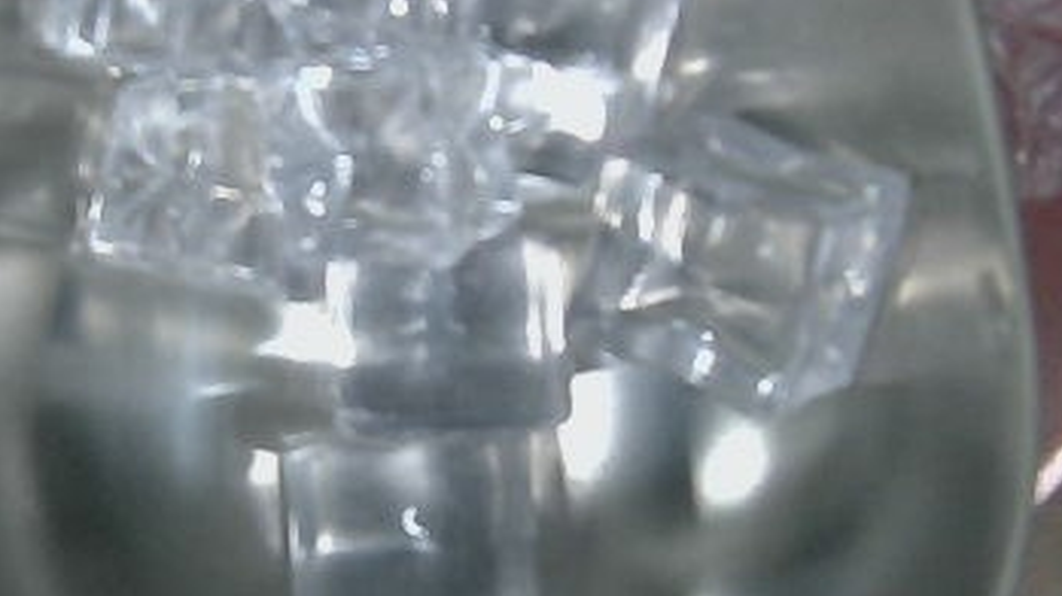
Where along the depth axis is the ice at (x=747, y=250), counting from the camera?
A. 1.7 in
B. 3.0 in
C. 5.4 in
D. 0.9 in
C. 5.4 in
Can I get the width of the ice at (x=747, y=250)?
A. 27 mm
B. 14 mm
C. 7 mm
A. 27 mm
